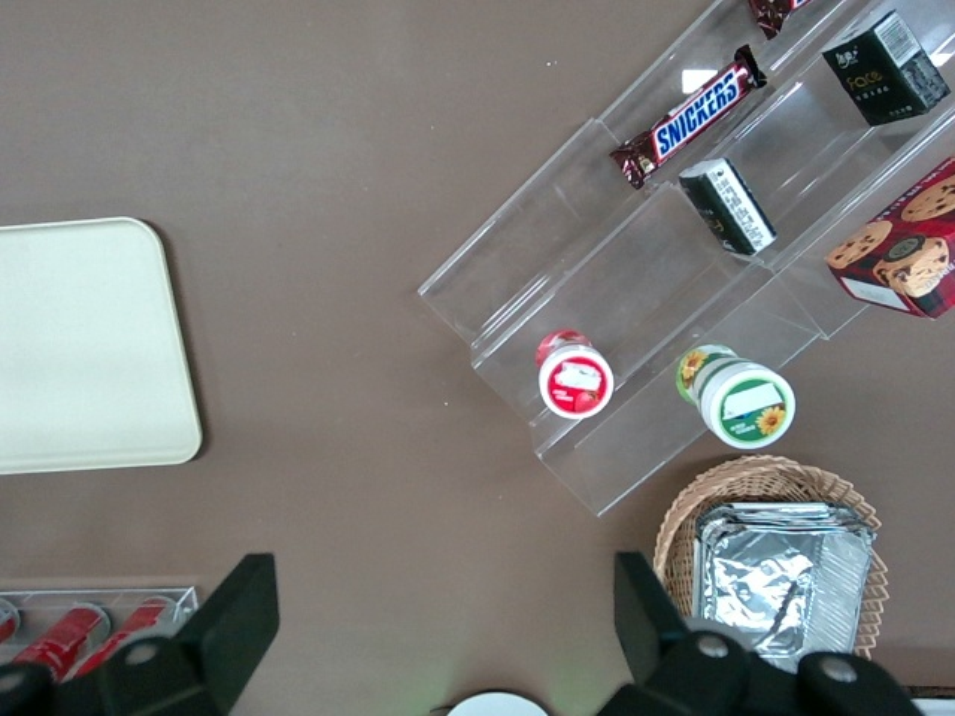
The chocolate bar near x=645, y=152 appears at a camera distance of 486 mm.
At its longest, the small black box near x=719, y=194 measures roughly 78 mm.
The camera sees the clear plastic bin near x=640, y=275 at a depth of 581 mm.
